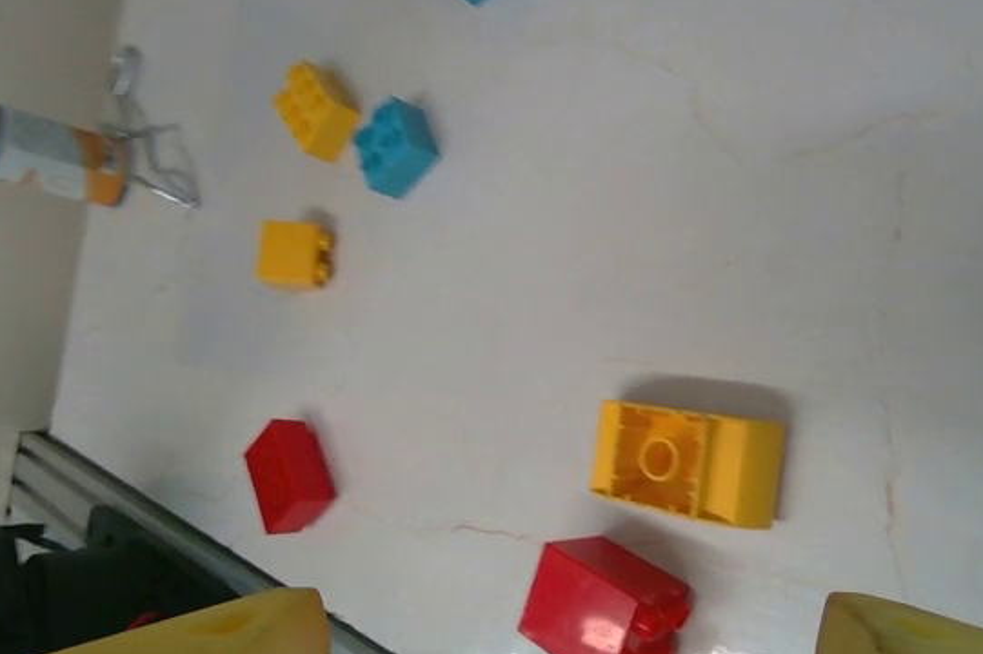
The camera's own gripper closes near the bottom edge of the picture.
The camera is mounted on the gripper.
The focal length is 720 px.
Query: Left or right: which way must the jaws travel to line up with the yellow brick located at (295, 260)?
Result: From what I can see, left.
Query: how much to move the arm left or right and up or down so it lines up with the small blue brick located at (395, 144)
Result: Adjust 0.081 metres to the left and 0.018 metres up.
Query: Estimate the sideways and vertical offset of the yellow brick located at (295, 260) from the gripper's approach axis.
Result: To line the gripper up with the yellow brick located at (295, 260) in its own frame, it should move 0.141 metres to the left and 0.041 metres down.
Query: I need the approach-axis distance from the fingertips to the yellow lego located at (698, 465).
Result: Looks like 0.105 metres.
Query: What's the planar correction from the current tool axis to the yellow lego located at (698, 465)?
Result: In the gripper's frame, pointing the fingers straight at the yellow lego located at (698, 465) calls for a shift of 0.037 metres to the right and 0.046 metres down.
